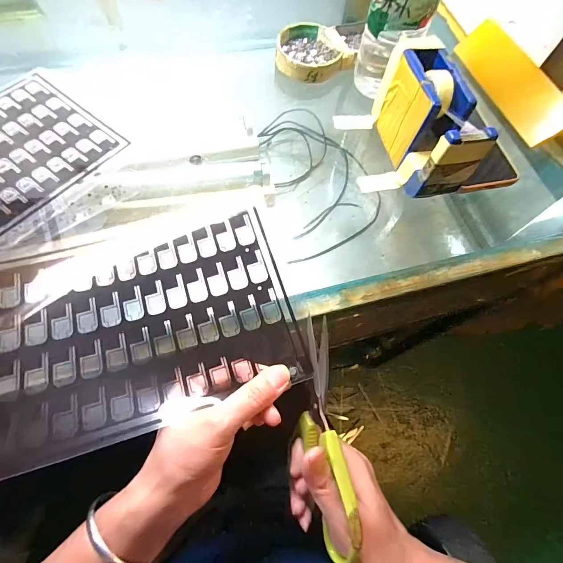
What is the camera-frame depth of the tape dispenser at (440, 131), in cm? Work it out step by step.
Edge pixels: (396, 61), (468, 179)
Real size across the view ≈ 13.4 cm
Apparent size = √((468 - 396)² + (179 - 61)²) = 138 px
Focal length ≈ 330 px
Depth = focal length × real size / apparent size = 330 × 13.4 / 138 = 32.0 cm
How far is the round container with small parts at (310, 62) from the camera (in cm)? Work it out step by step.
Edge pixels: (275, 53), (345, 53)
Real size across the view ≈ 8.6 cm
Apparent size = 345 - 275 = 70 px
Depth = focal length × real size / apparent size = 330 × 8.6 / 70 = 40.5 cm
